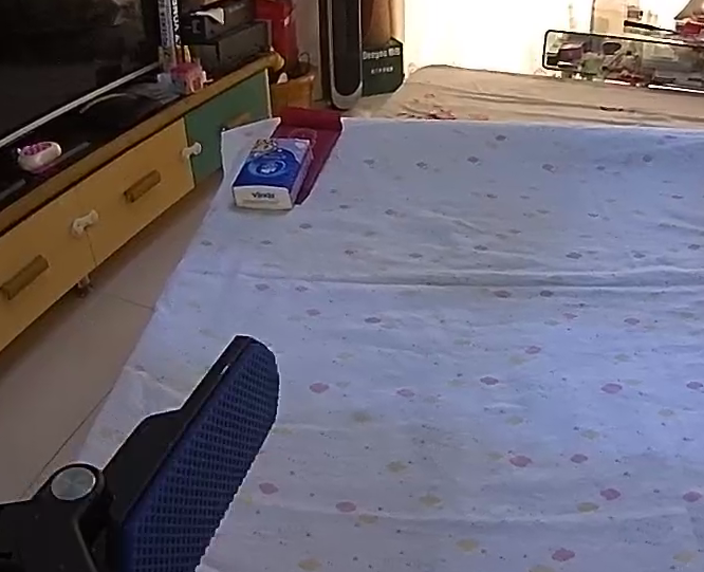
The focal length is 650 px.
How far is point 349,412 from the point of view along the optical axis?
0.36m

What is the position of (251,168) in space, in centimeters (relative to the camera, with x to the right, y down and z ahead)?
(-9.0, -9.8, 56.1)

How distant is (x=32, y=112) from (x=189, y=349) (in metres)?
1.61

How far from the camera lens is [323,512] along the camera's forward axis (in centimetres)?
30.7

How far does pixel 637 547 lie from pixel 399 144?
448mm

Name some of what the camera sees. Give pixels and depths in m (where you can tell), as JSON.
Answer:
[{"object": "glass table", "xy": [688, 54]}, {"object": "long cabinet", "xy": [43, 244], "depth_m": 1.507}, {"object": "cloth-covered table", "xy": [540, 276], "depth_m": 0.444}]

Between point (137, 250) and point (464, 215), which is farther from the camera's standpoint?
point (137, 250)

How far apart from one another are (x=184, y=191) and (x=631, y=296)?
175.6 centimetres

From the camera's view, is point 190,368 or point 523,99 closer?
point 190,368

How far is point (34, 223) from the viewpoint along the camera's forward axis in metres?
1.47

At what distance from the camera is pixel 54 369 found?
4.930ft

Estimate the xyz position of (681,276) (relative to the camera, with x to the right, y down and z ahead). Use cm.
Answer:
(23.2, -0.2, 42.3)

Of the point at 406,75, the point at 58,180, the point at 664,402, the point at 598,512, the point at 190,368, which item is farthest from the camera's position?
the point at 406,75

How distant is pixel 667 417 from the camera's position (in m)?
0.32

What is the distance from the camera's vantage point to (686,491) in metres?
0.28

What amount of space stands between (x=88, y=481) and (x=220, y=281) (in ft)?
1.30

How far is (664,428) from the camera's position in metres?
0.32

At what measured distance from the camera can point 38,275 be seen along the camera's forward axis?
4.927 feet
